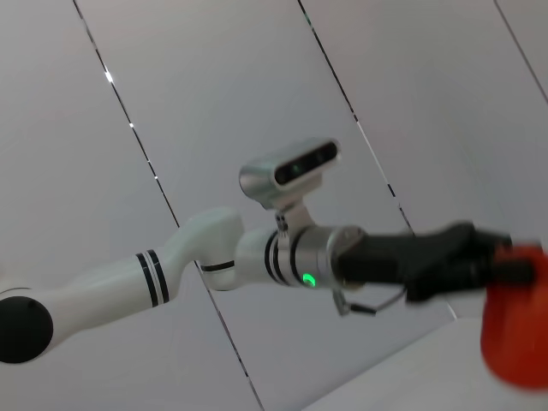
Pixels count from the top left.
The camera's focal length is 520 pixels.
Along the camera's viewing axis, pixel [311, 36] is 105 cm out.
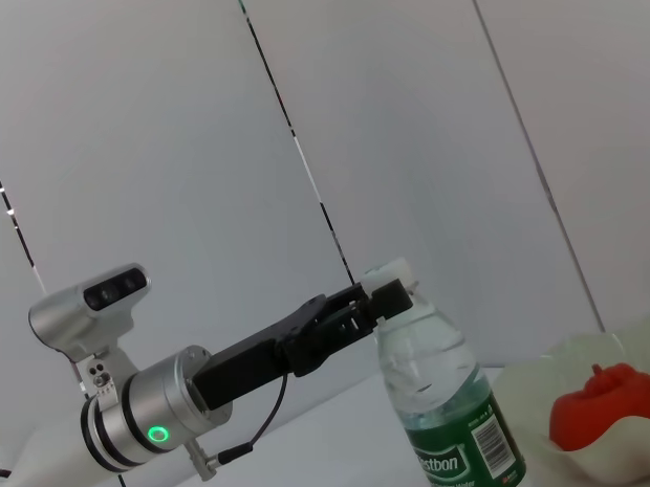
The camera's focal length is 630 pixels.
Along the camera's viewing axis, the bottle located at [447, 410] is 37 cm out.
